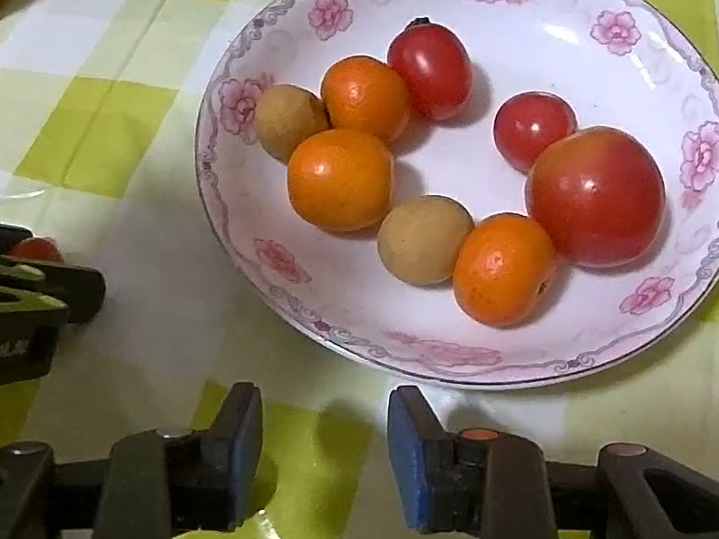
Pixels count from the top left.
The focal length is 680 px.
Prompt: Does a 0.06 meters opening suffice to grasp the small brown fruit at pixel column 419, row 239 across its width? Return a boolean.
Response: True

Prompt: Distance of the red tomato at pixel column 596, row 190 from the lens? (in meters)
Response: 0.182

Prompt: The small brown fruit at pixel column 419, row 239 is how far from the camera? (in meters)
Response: 0.197

